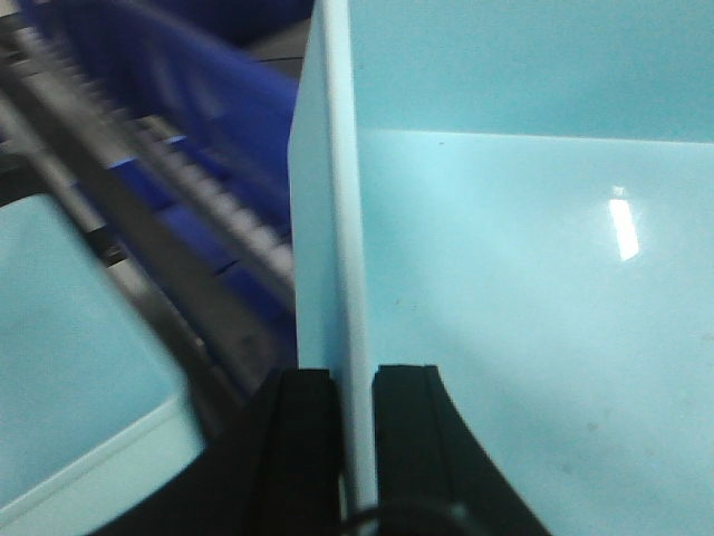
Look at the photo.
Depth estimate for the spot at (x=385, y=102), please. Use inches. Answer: That's 7.9 in.
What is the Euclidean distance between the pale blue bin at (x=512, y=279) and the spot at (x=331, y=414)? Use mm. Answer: ~128 mm
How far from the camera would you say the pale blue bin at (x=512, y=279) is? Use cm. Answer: The depth is 20.1 cm.
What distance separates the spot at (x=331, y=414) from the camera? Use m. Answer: Around 0.091 m.
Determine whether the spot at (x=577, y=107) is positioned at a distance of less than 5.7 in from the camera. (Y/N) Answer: N
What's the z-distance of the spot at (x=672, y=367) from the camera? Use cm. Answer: I'd estimate 19.6 cm.
